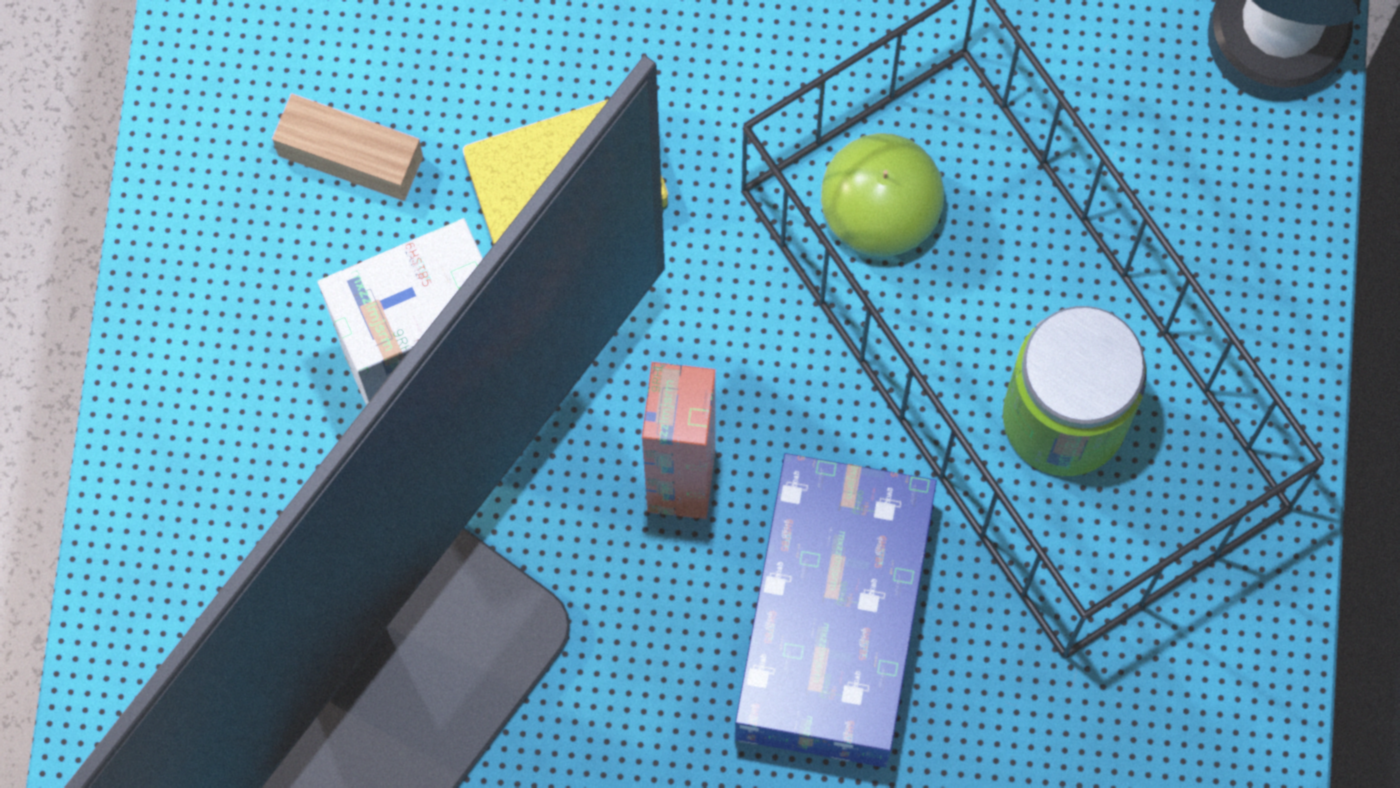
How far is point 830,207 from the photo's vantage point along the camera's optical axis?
2306 mm

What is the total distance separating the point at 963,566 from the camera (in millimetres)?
2299

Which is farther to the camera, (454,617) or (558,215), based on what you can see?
(454,617)

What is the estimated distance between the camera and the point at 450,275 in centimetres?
216.6

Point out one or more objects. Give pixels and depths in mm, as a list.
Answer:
- block [348, 147]: 2334 mm
- monitor [379, 535]: 2025 mm

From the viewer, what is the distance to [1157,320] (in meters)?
2.333

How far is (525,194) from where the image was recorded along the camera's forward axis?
91.89 inches

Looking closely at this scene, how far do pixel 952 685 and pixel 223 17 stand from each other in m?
0.643

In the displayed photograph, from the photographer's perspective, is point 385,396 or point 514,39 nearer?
point 385,396

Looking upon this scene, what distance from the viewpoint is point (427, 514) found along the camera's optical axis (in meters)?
2.099

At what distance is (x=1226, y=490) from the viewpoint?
231.1 cm

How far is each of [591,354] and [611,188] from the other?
0.251 metres

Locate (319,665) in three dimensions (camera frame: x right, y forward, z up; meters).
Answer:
(-0.218, 2.101, -0.155)

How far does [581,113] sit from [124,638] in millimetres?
440

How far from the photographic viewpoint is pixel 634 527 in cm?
230.6

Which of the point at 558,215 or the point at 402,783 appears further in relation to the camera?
the point at 402,783

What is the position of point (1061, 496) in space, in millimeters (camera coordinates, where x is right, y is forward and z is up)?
(228, 2311, -65)

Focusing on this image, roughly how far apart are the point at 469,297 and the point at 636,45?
557 millimetres
